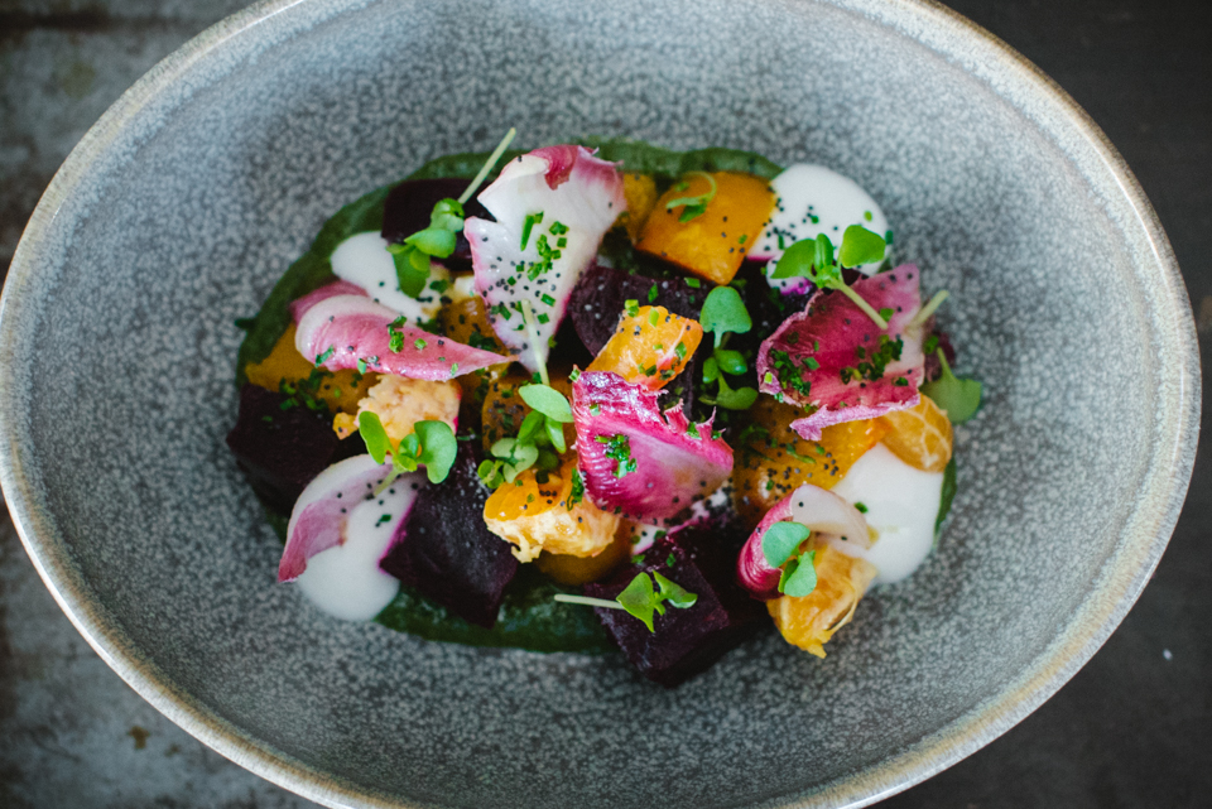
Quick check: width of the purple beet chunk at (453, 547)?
Roughly 2.4 cm.
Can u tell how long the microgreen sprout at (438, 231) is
Somewhere around 3.8 cm.
